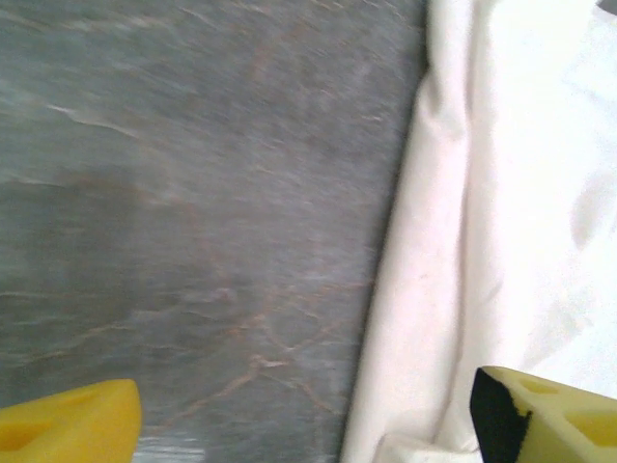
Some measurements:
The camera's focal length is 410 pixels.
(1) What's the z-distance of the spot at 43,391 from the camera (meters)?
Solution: 0.114 meters
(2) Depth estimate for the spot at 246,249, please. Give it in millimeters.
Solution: 142 millimeters
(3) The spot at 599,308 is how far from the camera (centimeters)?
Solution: 25.7 centimeters
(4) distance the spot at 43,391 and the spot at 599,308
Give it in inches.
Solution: 11.7 inches
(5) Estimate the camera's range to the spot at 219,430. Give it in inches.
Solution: 5.5 inches
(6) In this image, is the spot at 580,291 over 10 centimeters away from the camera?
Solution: yes
